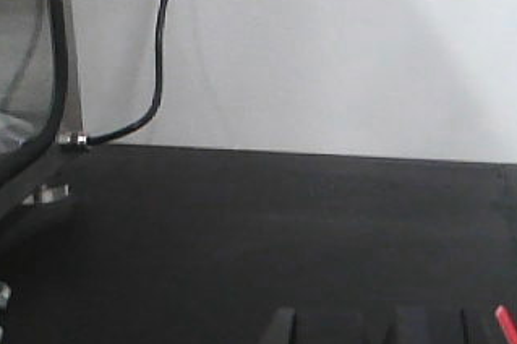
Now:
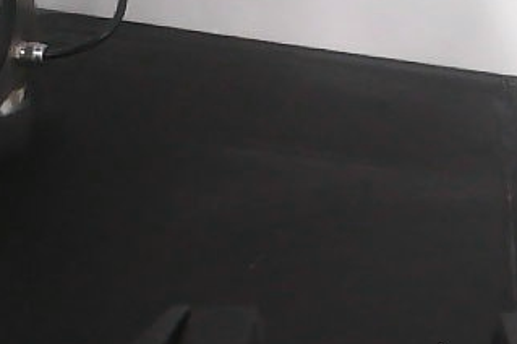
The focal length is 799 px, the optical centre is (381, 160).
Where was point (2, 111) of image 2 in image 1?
[45, 198]
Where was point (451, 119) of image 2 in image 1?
[454, 190]
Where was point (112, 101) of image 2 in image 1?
[145, 191]
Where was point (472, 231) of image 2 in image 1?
[483, 255]
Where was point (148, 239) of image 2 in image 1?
[181, 271]
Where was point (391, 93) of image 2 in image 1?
[397, 177]
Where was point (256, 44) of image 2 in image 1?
[273, 153]
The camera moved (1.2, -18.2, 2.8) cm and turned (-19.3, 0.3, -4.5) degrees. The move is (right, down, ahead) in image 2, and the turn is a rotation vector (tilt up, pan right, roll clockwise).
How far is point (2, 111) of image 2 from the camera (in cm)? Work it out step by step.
Match in image 1: (45, 198)
Lens distortion: small
Without the rotation = (45, 198) rotated by (19.3, -0.3, 4.5) degrees = (33, -107)
Parallax in y = -107 - 111 = -218 px
Pixels from centre = -107 - 160 = -267 px
Depth = (focal length * move down - pixels from centre * move ahead) / parallax = (799 * (-18.2) - (-267) * 2.8) / (-218) = (-14541.8 - (-747.6)) / (-218) = -13794.2 / (-218) = 63.3 cm
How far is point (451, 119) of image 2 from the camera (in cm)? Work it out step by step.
Match in image 1: (454, 190)
Lens distortion: small
Without the rotation = (454, 190) rotated by (19.3, -0.3, 4.5) degrees = (461, -80)
Parallax in y = -80 - 119 = -199 px
Pixels from centre = -80 - 160 = -240 px
Depth = (focal length * move down - pixels from centre * move ahead) / parallax = (799 * (-18.2) - (-240) * 2.8) / (-199) = (-14541.8 - (-672)) / (-199) = -13869.8 / (-199) = 69.7 cm
